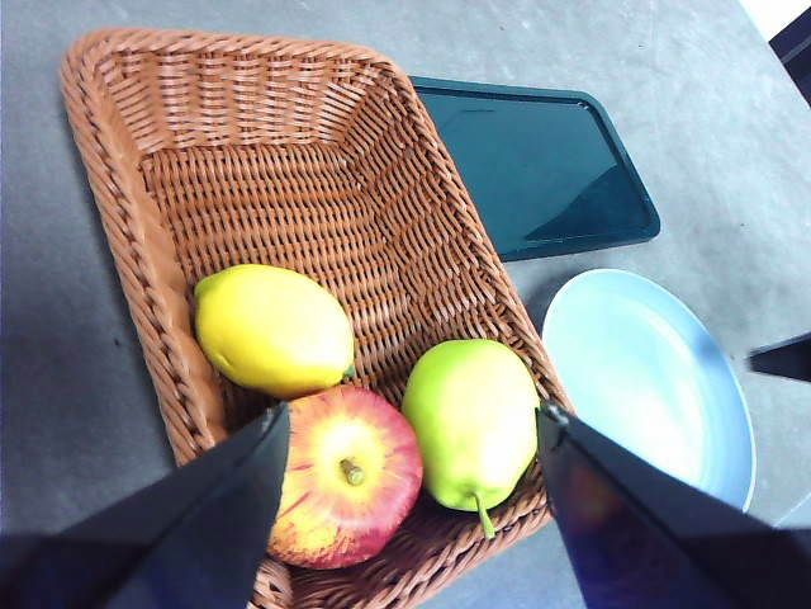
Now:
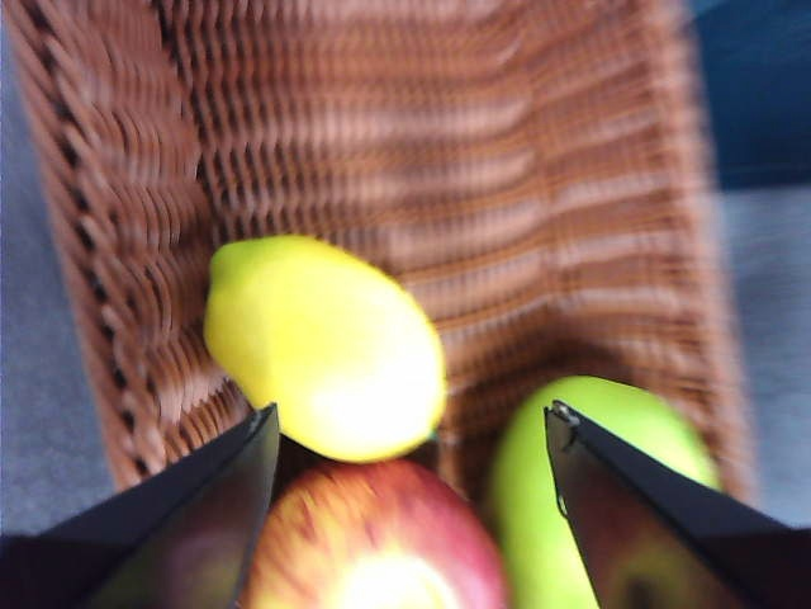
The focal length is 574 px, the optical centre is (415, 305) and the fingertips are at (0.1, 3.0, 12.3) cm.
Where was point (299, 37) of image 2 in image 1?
[229, 183]
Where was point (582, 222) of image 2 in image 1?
[427, 266]
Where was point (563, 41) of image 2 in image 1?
[387, 171]
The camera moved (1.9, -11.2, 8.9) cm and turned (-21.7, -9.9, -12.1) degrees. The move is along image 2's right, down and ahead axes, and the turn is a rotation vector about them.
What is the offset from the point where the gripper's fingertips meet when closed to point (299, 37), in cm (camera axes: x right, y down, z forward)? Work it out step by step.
Match in image 1: (229, 183)
Lens distortion: small
With the camera's turn undone = (229, 183) rotated by (21.7, 9.9, 12.1) degrees = (369, -100)
Parallax in y = -100 - 37 = -137 px
Pixels from centre = -100 - 305 = -405 px
Depth = (focal length * move down - pixels from centre * move ahead) / parallax = (574 * (-11.2) - (-405) * 8.9) / (-137) = (-6428.8 - (-3604.5)) / (-137) = -2824.3 / (-137) = 20.6 cm
Right of the camera = (x - centre x) * depth / focal length = (299 - 415) * 20.6 / 574 = -4.2 cm
Down from the camera = (y - centre y) * depth / focal length = (37 - 305) * 20.6 / 574 = -9.6 cm
From the fingertips = (right, down, depth) - fingertips = (-4.2, -9.6, 20.6) - (0.1, 3.0, 12.3) = (-4.3, -12.6, 8.3) cm
Between the fingers? no
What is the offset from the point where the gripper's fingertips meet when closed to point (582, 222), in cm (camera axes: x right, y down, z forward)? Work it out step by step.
Match in image 1: (427, 266)
Lens distortion: small
With the camera's turn undone = (427, 266) rotated by (21.7, 9.9, 12.1) degrees = (569, 43)
Parallax in y = 43 - 222 = -179 px
Pixels from centre = 43 - 305 = -262 px
Depth = (focal length * move down - pixels from centre * move ahead) / parallax = (574 * (-11.2) - (-262) * 8.9) / (-179) = (-6428.8 - (-2331.8)) / (-179) = -4097 / (-179) = 22.9 cm
Right of the camera = (x - centre x) * depth / focal length = (582 - 415) * 22.9 / 574 = 6.7 cm
Down from the camera = (y - centre y) * depth / focal length = (222 - 305) * 22.9 / 574 = -3.3 cm
From the fingertips = (right, down, depth) - fingertips = (6.7, -3.3, 22.9) - (0.1, 3.0, 12.3) = (6.6, -6.3, 10.6) cm
Between the fingers? no
